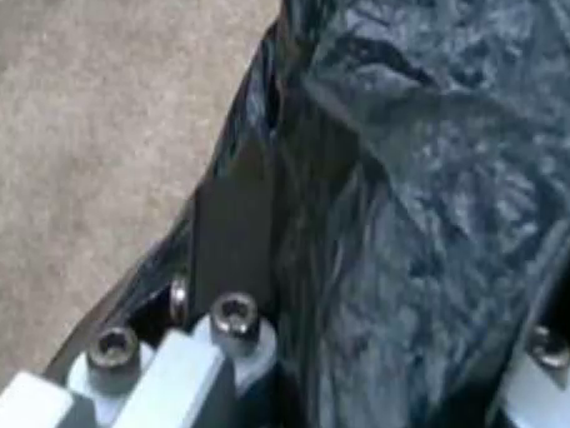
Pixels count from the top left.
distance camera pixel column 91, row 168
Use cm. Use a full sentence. In this image, the depth of pixel column 91, row 168 is roughly 50.3 cm.
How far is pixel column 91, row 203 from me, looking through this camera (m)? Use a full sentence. The range from the camera to pixel column 91, row 203 is 0.488 m.
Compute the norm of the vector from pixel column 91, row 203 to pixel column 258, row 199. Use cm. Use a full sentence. Pixel column 91, row 203 and pixel column 258, row 199 are 40.0 cm apart.
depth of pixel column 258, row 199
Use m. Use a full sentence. The depth of pixel column 258, row 199 is 0.119 m.
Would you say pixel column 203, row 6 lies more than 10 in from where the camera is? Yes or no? yes
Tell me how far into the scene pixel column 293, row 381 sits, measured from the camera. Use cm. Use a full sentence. Seen from the camera, pixel column 293, row 381 lies at a depth of 9.0 cm.
